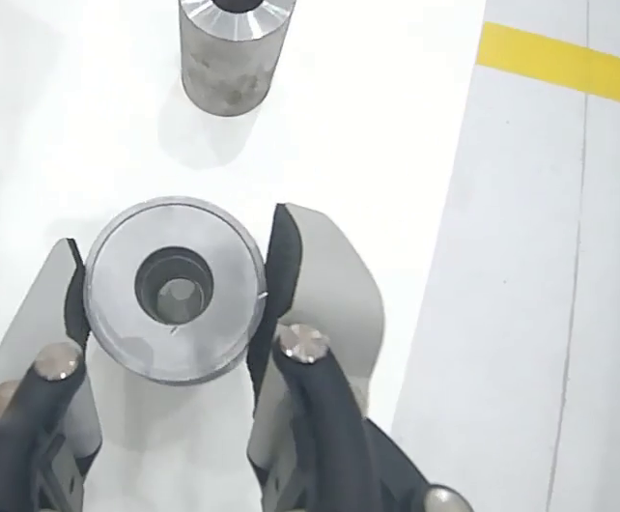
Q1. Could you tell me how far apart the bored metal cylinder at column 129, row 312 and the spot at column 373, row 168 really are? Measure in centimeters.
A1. 13.4

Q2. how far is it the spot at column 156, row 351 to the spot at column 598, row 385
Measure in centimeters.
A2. 92.7

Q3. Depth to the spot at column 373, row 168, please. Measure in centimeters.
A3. 20.5

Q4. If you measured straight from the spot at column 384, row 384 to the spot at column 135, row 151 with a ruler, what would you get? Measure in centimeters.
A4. 13.5

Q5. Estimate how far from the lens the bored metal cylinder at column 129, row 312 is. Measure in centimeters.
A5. 9.8

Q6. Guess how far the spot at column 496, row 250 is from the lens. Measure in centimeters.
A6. 86.9

